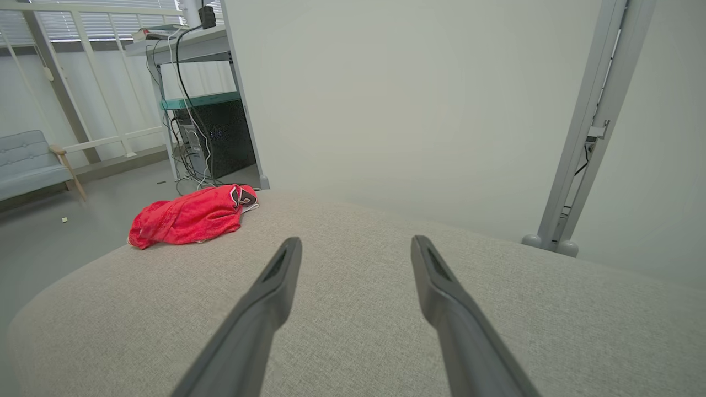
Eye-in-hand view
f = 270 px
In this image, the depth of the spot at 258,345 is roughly 3in.
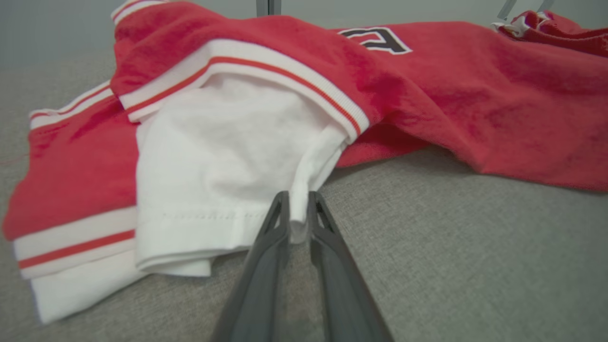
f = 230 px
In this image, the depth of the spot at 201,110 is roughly 4in.
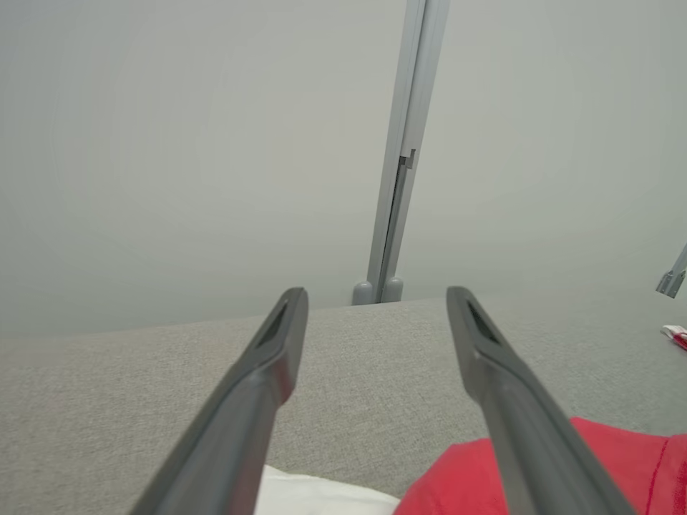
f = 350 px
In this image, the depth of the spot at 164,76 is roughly 19in.
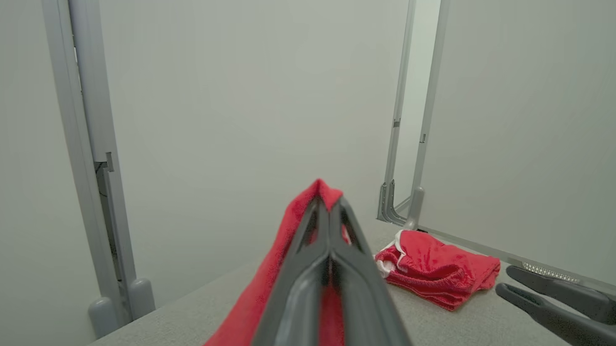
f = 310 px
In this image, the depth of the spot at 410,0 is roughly 42in.
